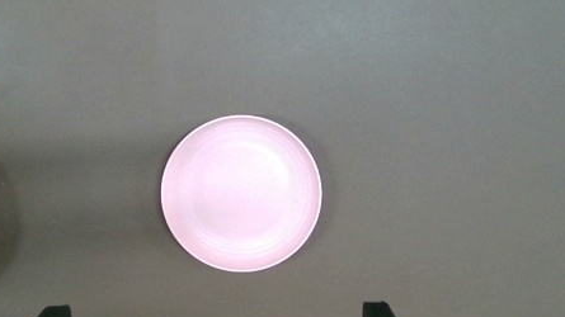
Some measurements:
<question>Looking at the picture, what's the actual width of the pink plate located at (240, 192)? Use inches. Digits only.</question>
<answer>7.7</answer>
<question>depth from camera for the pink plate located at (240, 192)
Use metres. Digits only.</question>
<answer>0.613</answer>
